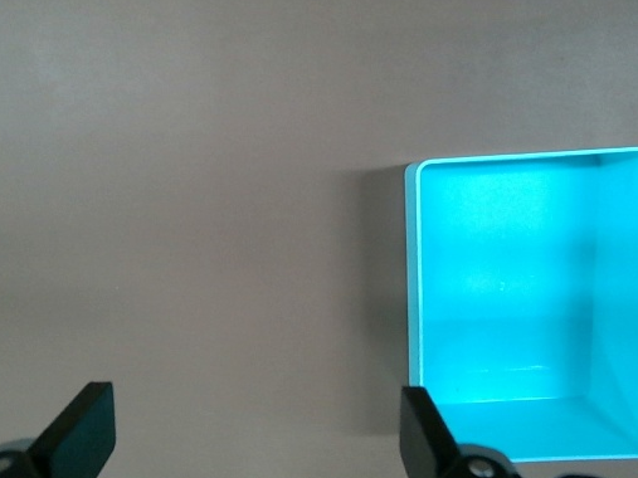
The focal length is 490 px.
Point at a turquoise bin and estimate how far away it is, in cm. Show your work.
Position in the image: (537, 252)
Opposite edges: (539, 153), (546, 459)
Span in pixels = √((546 − 539)² + (459 − 153)²) = 306 px
Physical span ≈ 32.2 cm
Distance from the camera = focal length × physical span ÷ span in pixels = 490 × 32.2 ÷ 306 = 51.6 cm
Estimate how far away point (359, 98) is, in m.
0.537
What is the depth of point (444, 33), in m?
0.524
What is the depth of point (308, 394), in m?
0.596
